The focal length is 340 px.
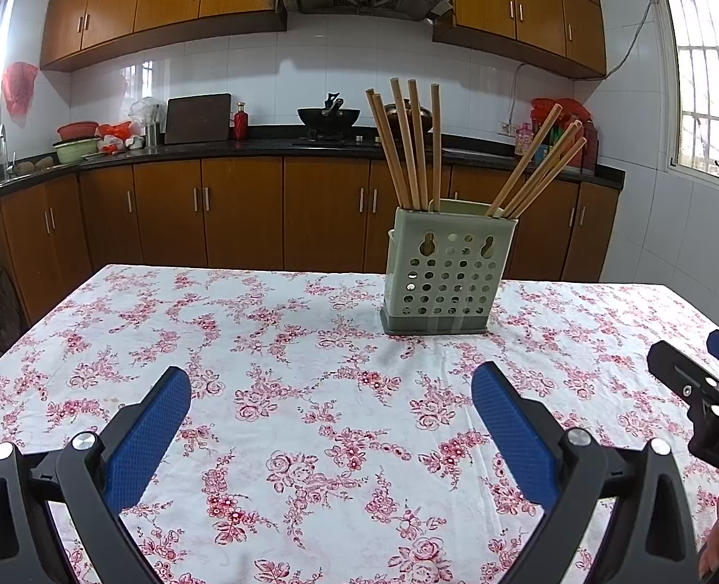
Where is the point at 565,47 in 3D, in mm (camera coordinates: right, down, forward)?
(1254, -1380, 1312)

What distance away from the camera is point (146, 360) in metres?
0.283

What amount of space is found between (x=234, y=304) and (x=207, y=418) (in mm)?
186

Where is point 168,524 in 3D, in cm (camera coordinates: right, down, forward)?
(-11.4, 14.9, 14.9)

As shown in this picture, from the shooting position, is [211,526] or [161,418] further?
[211,526]

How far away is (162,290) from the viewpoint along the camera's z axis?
411mm

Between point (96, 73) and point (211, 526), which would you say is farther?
point (96, 73)

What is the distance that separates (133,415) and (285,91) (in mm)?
2015

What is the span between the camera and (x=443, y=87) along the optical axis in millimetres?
1727

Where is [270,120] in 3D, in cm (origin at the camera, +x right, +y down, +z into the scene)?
(-50.4, -99.0, 173.5)

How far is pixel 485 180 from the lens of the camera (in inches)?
57.40

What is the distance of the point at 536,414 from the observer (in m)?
0.084

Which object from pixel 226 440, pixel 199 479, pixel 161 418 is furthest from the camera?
pixel 226 440

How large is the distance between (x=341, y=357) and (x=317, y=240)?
123.6 centimetres

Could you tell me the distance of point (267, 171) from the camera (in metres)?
1.353

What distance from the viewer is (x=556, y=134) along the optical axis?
1.728 m

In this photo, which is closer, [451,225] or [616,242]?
[451,225]

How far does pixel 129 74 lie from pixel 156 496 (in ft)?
7.864

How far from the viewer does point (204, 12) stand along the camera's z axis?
3.646 feet

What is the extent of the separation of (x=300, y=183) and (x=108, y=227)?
1.039m

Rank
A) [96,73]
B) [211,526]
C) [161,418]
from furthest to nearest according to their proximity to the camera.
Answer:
[96,73], [211,526], [161,418]

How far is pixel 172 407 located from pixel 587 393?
0.367 m

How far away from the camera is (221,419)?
0.790 ft
